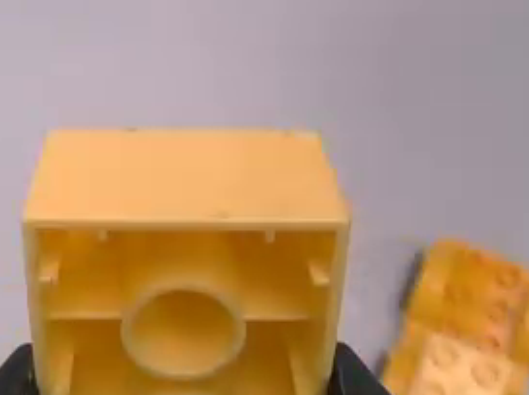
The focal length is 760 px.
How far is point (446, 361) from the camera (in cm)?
29.4
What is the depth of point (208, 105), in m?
0.410
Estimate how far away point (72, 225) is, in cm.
7.4
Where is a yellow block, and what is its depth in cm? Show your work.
Pixel: (183, 181)
Edges: (31, 337), (336, 337)
Size in pixels = 336 - 31 = 305 px
Actual size: about 3.2 cm
Depth = focal length * actual size / size in pixels = 760 * 3.2 / 305 = 8.0 cm
